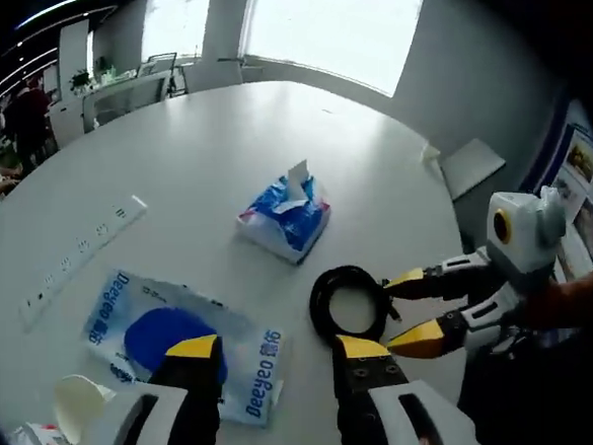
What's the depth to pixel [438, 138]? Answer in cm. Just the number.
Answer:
146.1
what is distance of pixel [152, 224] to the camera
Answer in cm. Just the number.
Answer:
29.2
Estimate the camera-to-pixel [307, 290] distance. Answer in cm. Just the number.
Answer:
26.9
